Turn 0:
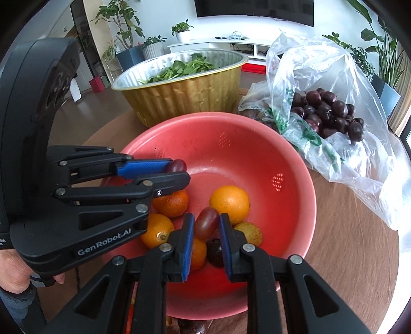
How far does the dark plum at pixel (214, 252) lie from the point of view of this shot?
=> 12.0 cm
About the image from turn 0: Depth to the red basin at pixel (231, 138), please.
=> 17.5 cm
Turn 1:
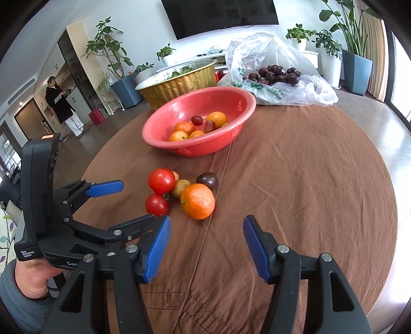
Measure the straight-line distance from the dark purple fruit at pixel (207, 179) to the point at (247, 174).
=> 5.6 cm
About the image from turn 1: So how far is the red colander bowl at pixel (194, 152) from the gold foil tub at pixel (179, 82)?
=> 20.8 cm
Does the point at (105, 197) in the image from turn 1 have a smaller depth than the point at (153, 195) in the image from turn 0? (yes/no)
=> No
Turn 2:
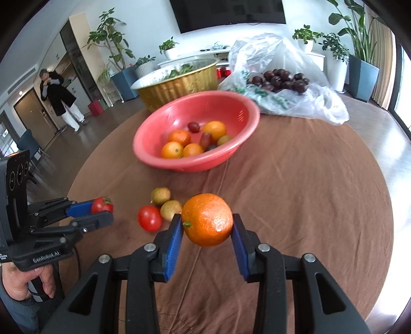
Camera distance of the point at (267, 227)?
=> 15.9 cm
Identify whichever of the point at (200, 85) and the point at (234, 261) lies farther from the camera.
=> The point at (200, 85)
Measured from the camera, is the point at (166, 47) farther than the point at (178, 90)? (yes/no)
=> Yes
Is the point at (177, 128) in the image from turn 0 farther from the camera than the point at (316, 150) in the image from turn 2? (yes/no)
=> No
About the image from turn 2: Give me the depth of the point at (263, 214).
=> 16.9 cm
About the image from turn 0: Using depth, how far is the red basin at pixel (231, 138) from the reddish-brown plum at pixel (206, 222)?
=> 10.3 cm
